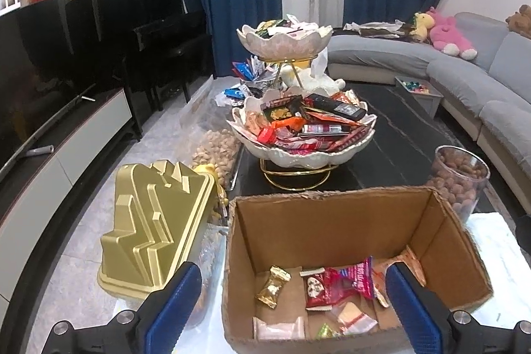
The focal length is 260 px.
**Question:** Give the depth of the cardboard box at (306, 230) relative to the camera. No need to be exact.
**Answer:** 30 centimeters

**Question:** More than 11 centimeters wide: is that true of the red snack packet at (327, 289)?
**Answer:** No

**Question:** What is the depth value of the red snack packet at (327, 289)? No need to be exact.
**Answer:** 32 centimeters

